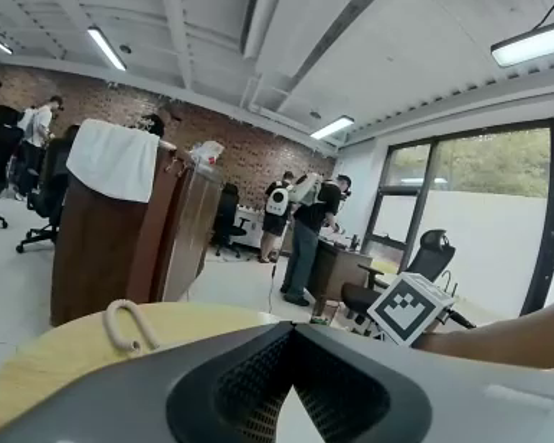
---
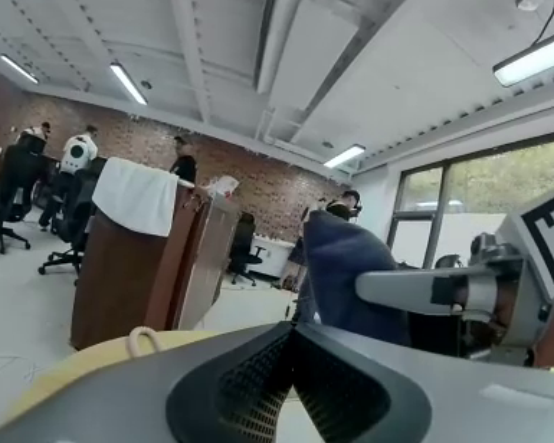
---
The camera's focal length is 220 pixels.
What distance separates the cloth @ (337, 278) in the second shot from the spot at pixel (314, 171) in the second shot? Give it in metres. 4.54 m
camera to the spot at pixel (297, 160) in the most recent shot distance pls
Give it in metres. 4.46 m
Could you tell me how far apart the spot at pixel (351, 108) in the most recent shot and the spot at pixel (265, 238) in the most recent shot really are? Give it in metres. 2.61 m
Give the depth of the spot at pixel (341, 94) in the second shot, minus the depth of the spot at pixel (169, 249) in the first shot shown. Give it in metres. 1.51 m
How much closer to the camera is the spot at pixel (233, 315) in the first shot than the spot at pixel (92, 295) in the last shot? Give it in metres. 0.31 m
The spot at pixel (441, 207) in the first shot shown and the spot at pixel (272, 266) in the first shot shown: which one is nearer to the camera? The spot at pixel (441, 207) in the first shot shown
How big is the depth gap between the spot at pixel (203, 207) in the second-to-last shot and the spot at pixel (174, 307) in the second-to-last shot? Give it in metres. 1.01 m
